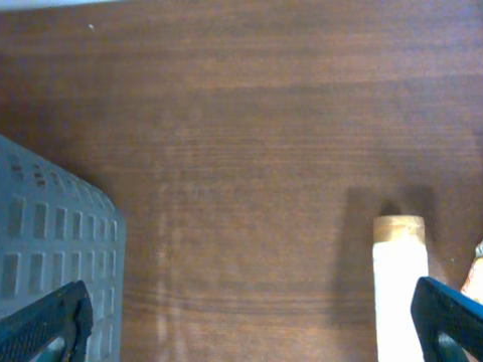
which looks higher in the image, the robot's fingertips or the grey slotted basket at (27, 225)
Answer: the grey slotted basket at (27, 225)
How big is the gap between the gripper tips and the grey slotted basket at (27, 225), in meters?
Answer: 0.195 metres
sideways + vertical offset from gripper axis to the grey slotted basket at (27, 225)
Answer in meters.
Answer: left 0.152 metres, down 0.051 metres
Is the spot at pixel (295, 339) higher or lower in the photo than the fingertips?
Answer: lower
